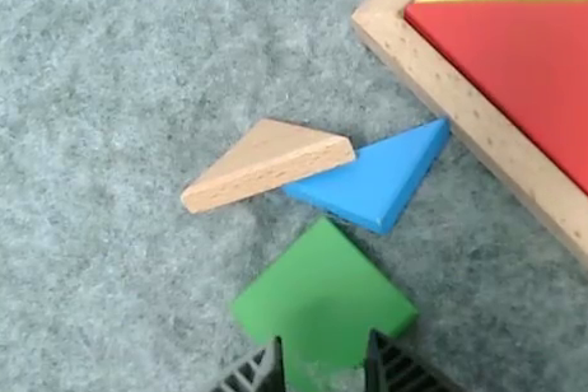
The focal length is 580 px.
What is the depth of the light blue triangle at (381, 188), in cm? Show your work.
Real size ≈ 2.0 cm
Opposite edges: (361, 148), (397, 221)
Size in pixels = sqrt((397 - 361)^2 + (221 - 148)^2) = 81 px
Distance = focal length * real size / size in pixels = 580 * 2.0 / 81 = 14.3 cm
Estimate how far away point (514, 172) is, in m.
0.13
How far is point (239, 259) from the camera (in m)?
0.15
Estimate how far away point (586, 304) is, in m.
0.13
